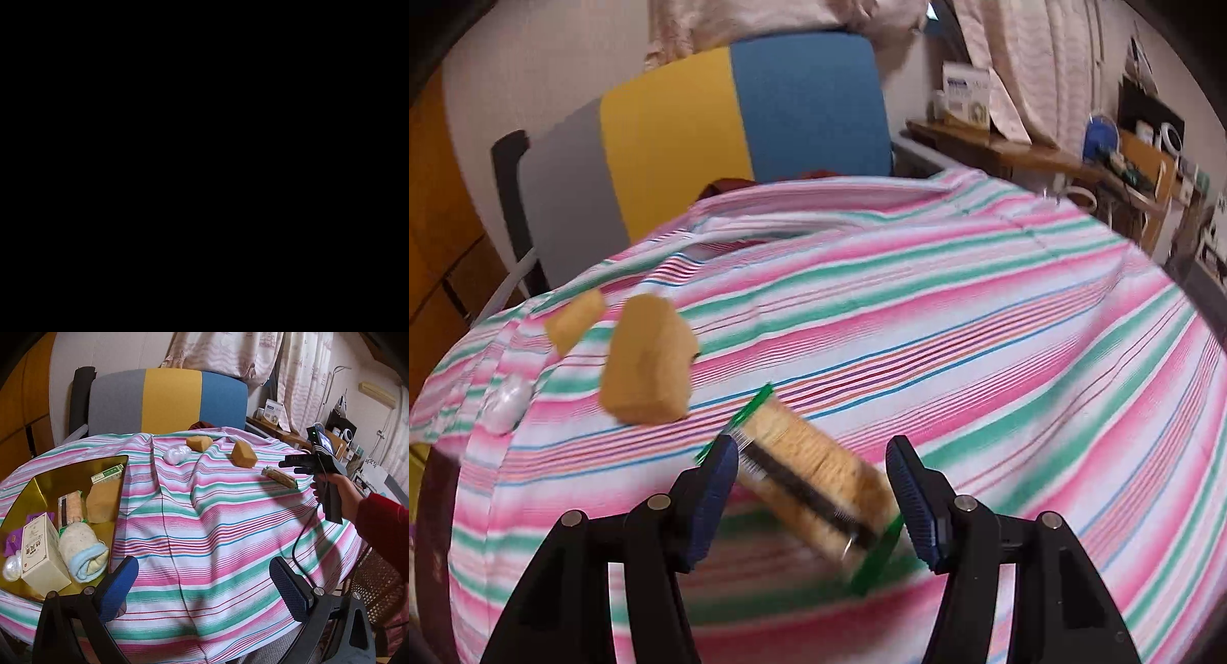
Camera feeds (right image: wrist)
Range to the cracker pack at pixel (813, 476)? A rough figure will do.

5 in.

From this vantage point, how far off is point (871, 233)? A rough figure will do.

12 in.

So which is further, point (1056, 227) or point (667, 200)?

Point (667, 200).

Quick check: how far is the cracker pack at pixel (813, 476) from point (1037, 362)? A rough figure will do.

7 in.

